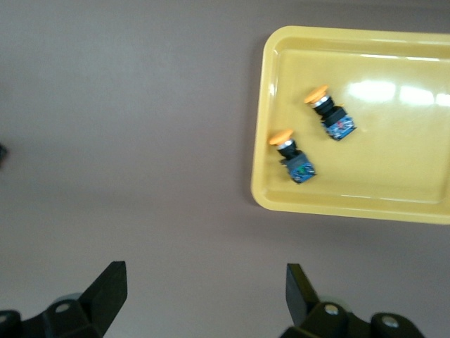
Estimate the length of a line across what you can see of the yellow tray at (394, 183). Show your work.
Physical span ≈ 26.9 cm
Opposite edges: (349, 216), (359, 30)
Span in the image = √((359 − 349)² + (216 − 30)²) = 186 px
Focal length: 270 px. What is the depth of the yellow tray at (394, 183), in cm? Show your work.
Depth = focal length × physical span ÷ span in the image = 270 × 26.9 ÷ 186 = 39.0 cm
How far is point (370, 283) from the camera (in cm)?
46.5
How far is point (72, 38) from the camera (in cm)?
41.6
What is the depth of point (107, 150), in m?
0.447
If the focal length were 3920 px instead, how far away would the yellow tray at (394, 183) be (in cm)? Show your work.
Depth = focal length × physical span ÷ span in the image = 3920 × 26.9 ÷ 186 = 566.9 cm
